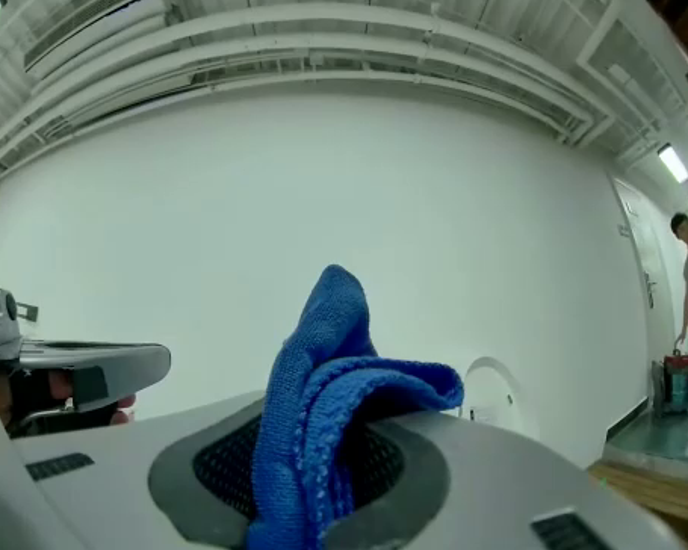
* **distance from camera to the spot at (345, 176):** 107.8 centimetres
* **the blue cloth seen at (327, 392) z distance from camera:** 7.8 centimetres
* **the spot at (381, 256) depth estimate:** 98.0 centimetres
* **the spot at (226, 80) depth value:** 110.2 centimetres
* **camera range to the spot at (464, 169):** 121.0 centimetres
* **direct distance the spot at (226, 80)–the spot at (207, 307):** 147.7 centimetres
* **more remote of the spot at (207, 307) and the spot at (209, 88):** the spot at (209, 88)
